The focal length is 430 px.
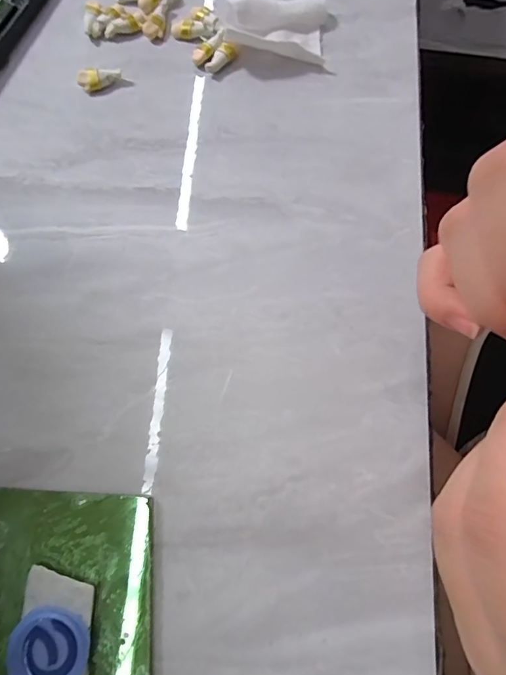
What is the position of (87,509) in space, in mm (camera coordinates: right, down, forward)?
(-63, 66, 157)

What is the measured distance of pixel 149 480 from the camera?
16.3cm

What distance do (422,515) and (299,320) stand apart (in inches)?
3.53

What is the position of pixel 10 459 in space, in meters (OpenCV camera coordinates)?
(-0.096, 0.049, 0.161)

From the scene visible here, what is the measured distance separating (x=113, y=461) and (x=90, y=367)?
40 millimetres

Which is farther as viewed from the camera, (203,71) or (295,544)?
(203,71)

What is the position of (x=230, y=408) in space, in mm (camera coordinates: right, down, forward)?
(-10, 29, 174)

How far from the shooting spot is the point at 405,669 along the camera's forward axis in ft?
0.495

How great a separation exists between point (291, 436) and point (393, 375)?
49 mm

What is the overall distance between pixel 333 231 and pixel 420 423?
9.0cm

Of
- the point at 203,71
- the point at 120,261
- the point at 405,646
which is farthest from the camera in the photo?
the point at 203,71

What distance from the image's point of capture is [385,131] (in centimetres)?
21.4

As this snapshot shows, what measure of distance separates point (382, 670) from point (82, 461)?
13.2 cm

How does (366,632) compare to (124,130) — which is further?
(124,130)

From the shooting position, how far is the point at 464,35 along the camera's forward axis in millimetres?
468

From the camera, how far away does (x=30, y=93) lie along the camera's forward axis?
0.207 metres

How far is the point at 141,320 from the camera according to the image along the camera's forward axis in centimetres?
18.1

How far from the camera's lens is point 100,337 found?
0.584 ft

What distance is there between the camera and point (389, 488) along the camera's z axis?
0.552 feet

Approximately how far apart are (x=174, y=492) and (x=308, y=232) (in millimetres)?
125

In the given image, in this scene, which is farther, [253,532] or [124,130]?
[124,130]

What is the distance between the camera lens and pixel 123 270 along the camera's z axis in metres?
0.186

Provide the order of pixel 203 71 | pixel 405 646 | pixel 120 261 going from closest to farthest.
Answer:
1. pixel 405 646
2. pixel 120 261
3. pixel 203 71
